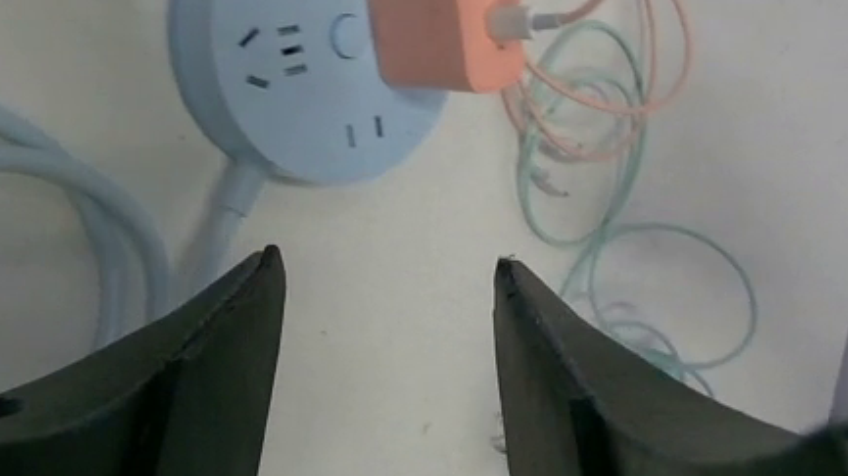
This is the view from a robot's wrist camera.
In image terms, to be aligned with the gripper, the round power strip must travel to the right.
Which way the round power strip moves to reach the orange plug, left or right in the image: right.
